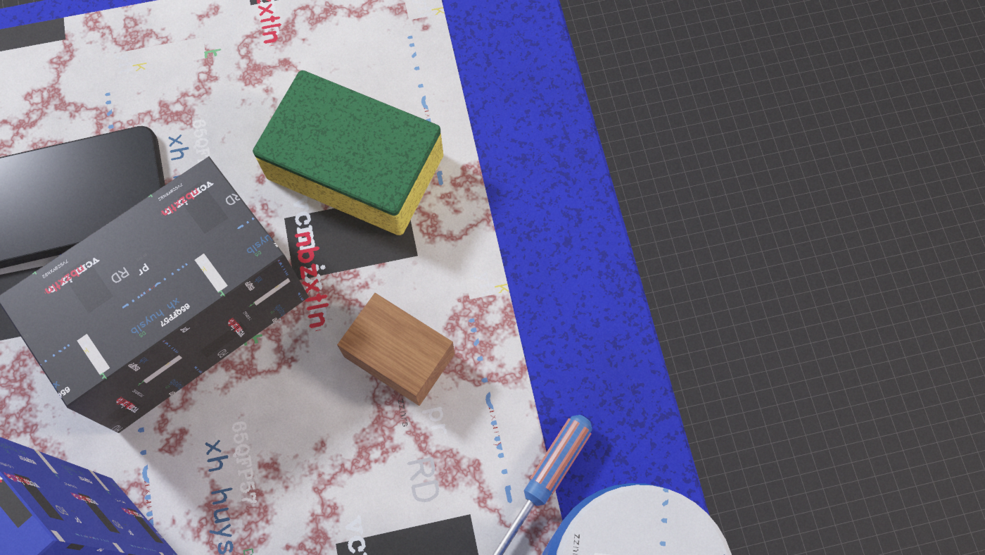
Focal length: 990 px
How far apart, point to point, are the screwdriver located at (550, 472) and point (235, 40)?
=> 33.9 cm
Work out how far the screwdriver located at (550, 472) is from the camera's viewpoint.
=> 53.2 cm
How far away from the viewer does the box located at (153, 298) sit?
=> 50.4 cm
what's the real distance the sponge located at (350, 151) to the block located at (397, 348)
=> 11.8 cm
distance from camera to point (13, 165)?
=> 59.9 cm
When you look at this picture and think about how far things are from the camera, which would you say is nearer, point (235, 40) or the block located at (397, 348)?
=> The block located at (397, 348)
